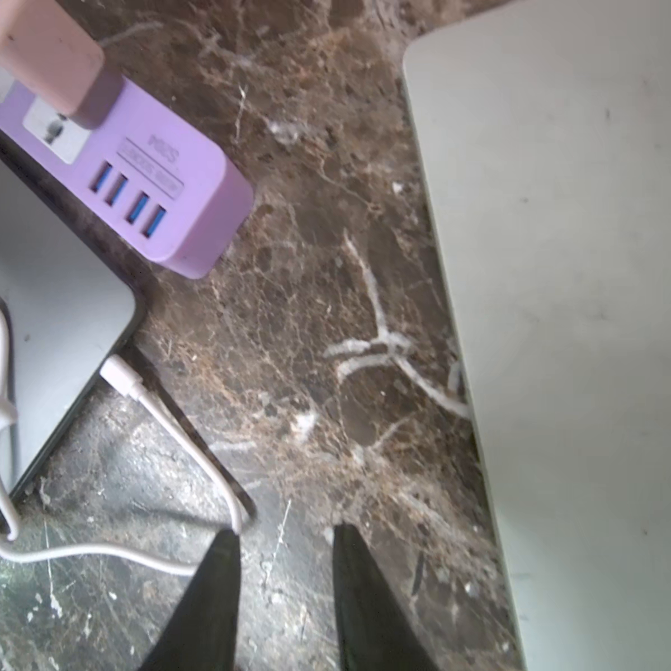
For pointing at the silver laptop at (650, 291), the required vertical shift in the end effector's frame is up.
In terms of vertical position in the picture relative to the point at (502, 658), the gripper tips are further up.
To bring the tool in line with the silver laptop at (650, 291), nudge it right.
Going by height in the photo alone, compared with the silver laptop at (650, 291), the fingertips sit lower.
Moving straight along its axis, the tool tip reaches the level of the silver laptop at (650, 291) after 2.1in.
